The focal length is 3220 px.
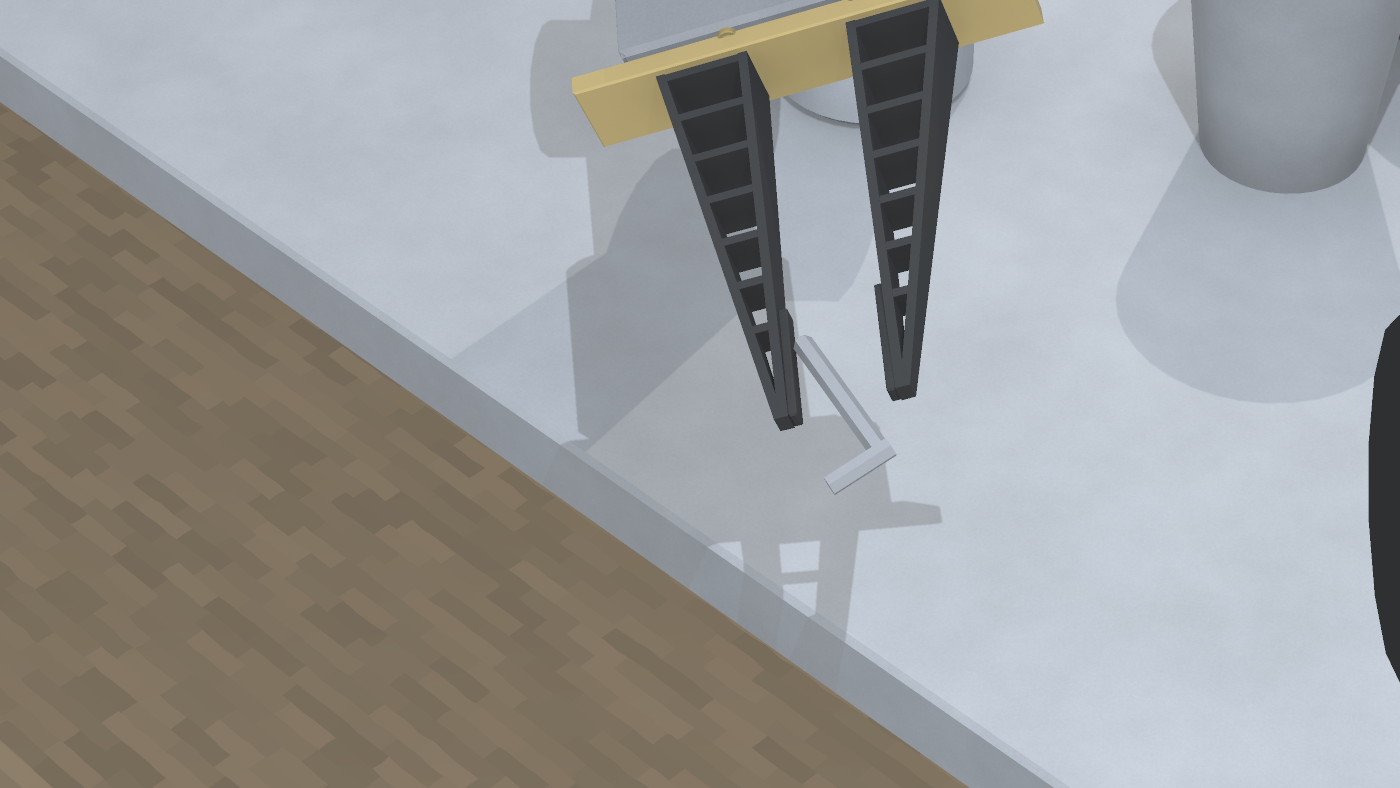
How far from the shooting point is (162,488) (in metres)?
2.019

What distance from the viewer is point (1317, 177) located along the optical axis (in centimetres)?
112.0

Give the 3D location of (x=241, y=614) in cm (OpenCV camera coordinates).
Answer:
(-27.6, 13.3, 193.6)

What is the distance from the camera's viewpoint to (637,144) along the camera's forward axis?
45.56 inches

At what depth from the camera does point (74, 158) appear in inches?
89.22

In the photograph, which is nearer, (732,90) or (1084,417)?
(732,90)

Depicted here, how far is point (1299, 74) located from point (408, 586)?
0.973 meters

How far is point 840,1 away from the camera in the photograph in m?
0.791

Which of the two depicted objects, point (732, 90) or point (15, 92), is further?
point (15, 92)

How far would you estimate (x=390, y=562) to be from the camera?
1.964 meters

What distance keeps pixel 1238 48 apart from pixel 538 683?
0.897 metres

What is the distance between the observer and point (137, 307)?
214.6 centimetres

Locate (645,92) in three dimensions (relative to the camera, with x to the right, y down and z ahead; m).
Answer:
(-0.014, -0.075, 0.806)

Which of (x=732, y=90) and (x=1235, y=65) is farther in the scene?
(x=1235, y=65)

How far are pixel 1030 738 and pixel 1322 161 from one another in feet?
0.901

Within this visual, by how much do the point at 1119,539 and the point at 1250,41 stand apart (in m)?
0.187

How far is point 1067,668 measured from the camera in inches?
37.99
